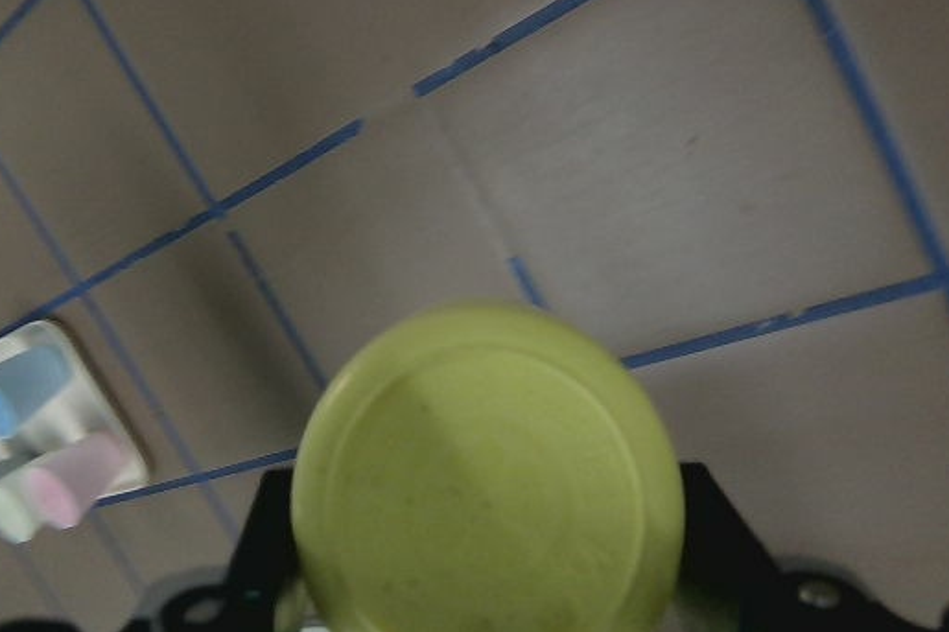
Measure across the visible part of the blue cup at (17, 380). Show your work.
Actual size ≈ 6.5 cm
Opposite edges: (6, 359), (35, 412)
Apparent size = √((35 - 6)² + (412 - 359)²) = 60 px
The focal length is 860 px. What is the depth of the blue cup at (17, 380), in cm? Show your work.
Depth = focal length · actual size / apparent size = 860 · 6.5 / 60 = 93.2 cm
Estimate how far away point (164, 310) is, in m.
0.834
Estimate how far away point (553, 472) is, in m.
0.125
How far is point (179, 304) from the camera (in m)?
0.819
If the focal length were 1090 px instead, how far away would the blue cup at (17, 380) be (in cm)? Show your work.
Depth = focal length · actual size / apparent size = 1090 · 6.5 / 60 = 118.1 cm
